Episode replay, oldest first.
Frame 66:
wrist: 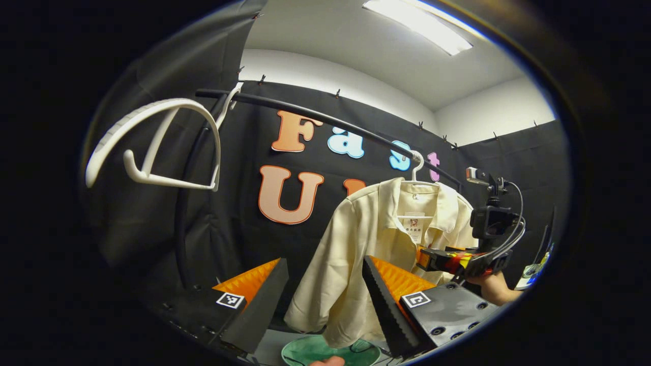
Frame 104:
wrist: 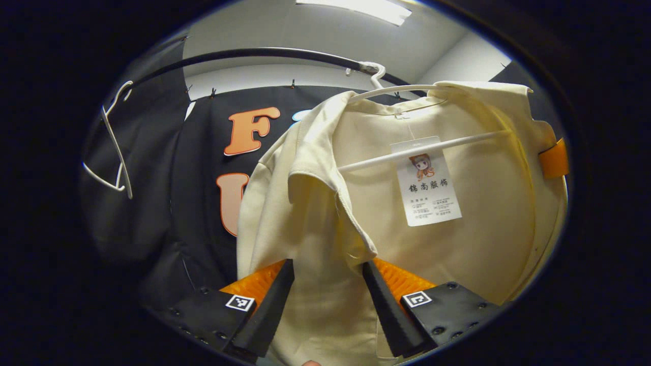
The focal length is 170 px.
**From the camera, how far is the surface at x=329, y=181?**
In this image, the depth of the surface at x=329, y=181 is roughly 0.12 m.

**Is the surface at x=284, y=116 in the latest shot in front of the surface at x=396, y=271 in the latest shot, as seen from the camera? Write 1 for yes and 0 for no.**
0

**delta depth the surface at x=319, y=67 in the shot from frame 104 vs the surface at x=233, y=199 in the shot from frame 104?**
The surface at x=319, y=67 in the shot from frame 104 sits deeper in the scene than the surface at x=233, y=199 in the shot from frame 104, by 0.86 m.

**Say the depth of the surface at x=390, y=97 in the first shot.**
The camera is separated from the surface at x=390, y=97 in the first shot by 1.71 m.

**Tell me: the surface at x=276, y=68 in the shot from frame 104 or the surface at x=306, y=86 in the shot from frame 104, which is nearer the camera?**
Between the surface at x=276, y=68 in the shot from frame 104 and the surface at x=306, y=86 in the shot from frame 104, the one more in the foreground is the surface at x=306, y=86 in the shot from frame 104.

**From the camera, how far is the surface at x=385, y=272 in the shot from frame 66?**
The surface at x=385, y=272 in the shot from frame 66 has a depth from the camera of 0.11 m.

